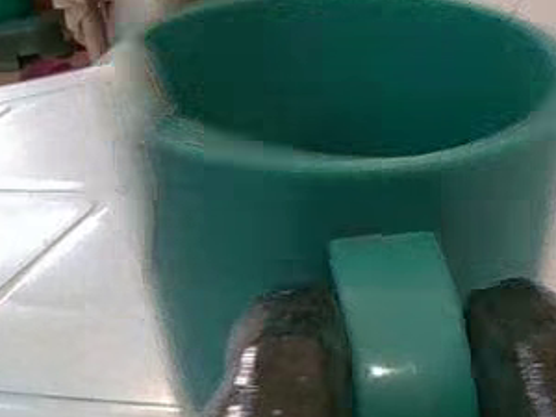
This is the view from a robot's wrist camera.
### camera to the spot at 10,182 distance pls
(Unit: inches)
It's 12.9 in away.

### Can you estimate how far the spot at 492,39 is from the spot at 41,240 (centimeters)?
About 19.0 cm.

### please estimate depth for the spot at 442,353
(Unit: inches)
Depth: 3.2 in.

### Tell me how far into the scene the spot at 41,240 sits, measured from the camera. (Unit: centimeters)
I'd estimate 28.1 cm.

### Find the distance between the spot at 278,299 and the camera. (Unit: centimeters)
The camera is 9.3 cm from the spot at 278,299.

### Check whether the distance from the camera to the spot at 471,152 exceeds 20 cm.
Nope.

